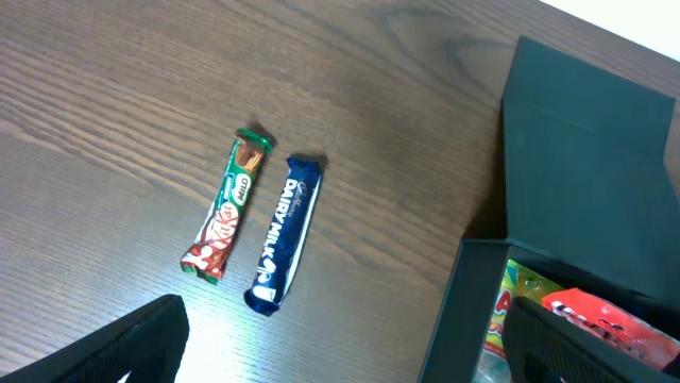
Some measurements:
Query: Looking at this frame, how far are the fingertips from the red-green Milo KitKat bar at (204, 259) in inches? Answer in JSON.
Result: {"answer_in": 9.4}
